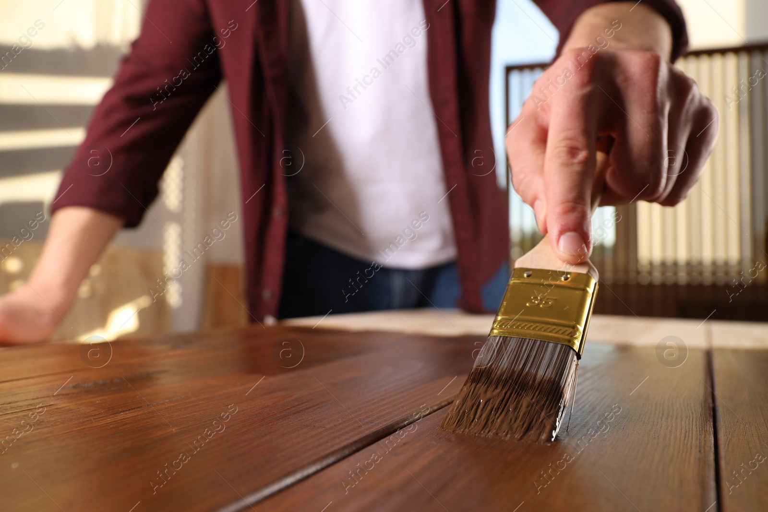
How far does the brush bristles at <515, 390> lie from the point of view of this shot? In meters, please. No need to be exact.
0.37 meters.
How far back from the lens is the paint brush at <532, 345>? In meters, please. No need to be exact.
0.38 meters.
Tell me the distance from the camera to the wooden brush handle at <545, 247>. In meters, please. No need to be exact.
0.42 meters.
Are the camera and pixel <525, 334> separated by more than 0.8 meters?
No.
how far between the paint brush at <532, 345> and the wooden brush handle at <545, 247>
In meters, please. No need to be exact.
0.06 meters.
